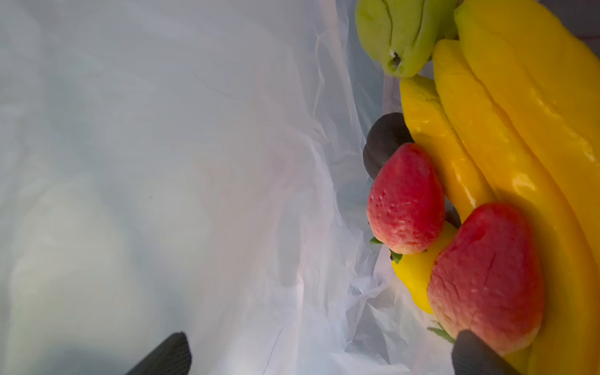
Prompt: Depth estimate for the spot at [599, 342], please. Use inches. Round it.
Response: It's roughly 4 in from the lens.

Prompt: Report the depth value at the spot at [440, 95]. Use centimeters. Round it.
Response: The depth is 15 cm.

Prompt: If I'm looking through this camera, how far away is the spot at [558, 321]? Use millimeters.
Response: Approximately 117 mm.

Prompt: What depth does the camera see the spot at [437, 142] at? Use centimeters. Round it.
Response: Looks like 17 cm.

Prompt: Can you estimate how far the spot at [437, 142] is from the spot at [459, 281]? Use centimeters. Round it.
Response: It comes to 8 cm.

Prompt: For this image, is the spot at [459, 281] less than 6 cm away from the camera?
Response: no

